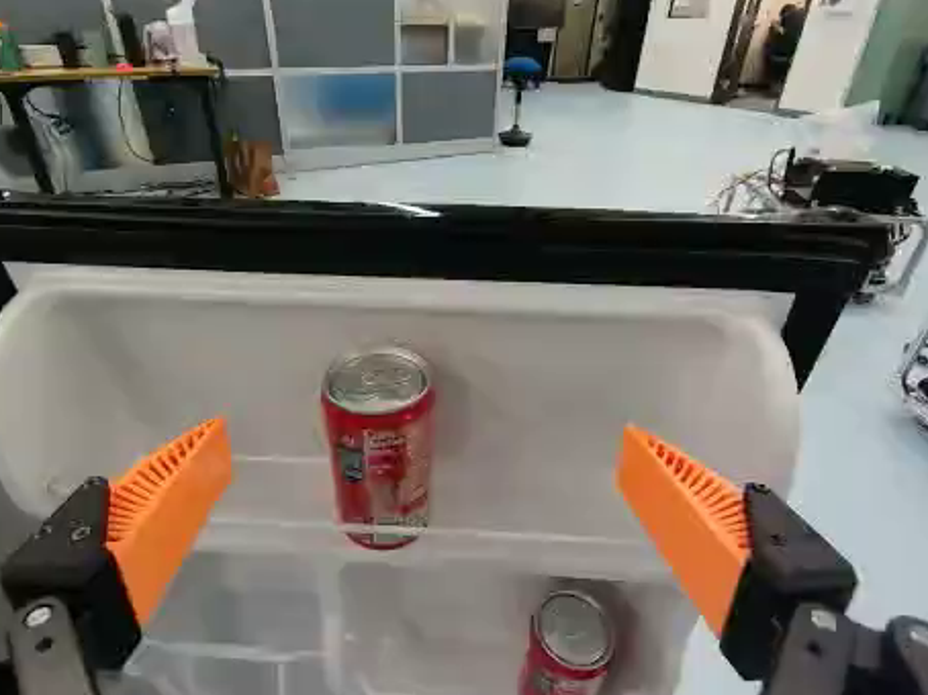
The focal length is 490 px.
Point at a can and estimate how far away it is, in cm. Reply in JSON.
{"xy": [377, 397], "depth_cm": 23.3}
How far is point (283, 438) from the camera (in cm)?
30.6
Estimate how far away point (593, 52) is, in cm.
841.3
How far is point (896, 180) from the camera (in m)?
1.621
